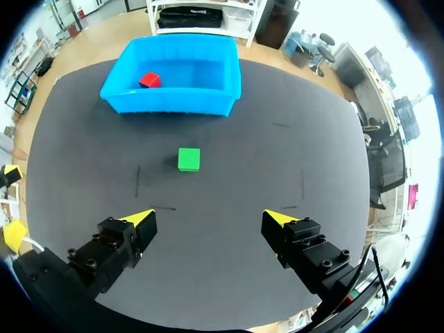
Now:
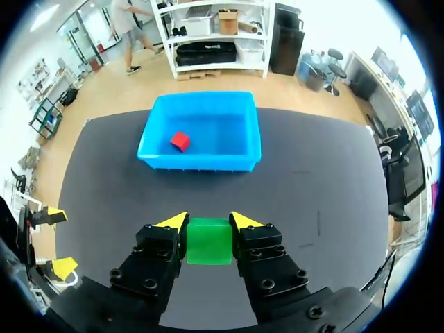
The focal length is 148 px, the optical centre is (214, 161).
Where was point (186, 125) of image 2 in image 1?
[159, 69]
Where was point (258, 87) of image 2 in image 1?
[240, 54]
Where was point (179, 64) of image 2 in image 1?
[160, 27]
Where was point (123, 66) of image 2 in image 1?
[102, 29]
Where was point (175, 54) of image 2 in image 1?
[157, 16]
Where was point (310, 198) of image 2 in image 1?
[292, 154]
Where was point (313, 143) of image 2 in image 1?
[296, 100]
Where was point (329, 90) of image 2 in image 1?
[313, 70]
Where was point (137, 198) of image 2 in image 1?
[98, 148]
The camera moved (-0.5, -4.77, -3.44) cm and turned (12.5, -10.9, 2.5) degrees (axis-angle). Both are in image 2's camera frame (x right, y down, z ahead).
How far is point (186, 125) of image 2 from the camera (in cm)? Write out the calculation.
In image 1: (159, 69)
Lens distortion: too large to triangulate
Depth by eye ≈ 35.6 cm
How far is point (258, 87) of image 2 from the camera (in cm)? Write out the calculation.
In image 1: (240, 54)
Lens distortion: too large to triangulate
Depth by eye ≈ 140.6 cm
